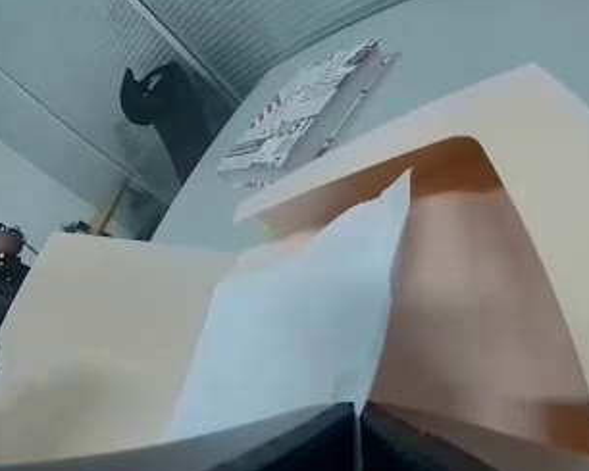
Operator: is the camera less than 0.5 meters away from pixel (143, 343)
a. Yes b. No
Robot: a
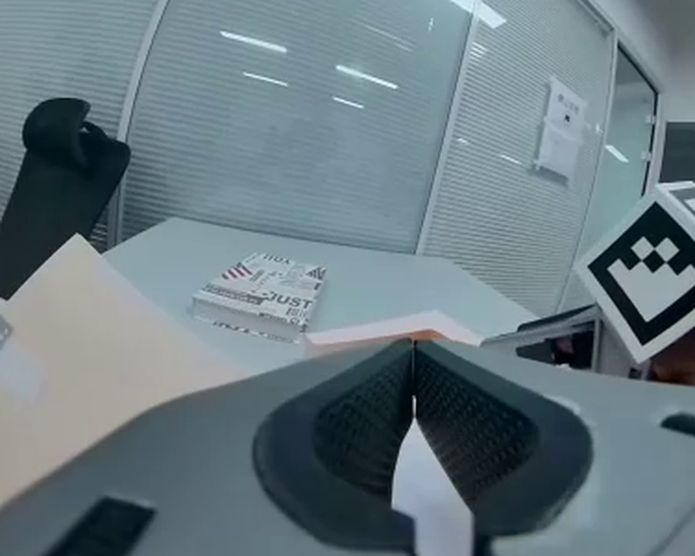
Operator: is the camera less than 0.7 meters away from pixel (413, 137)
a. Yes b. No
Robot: b
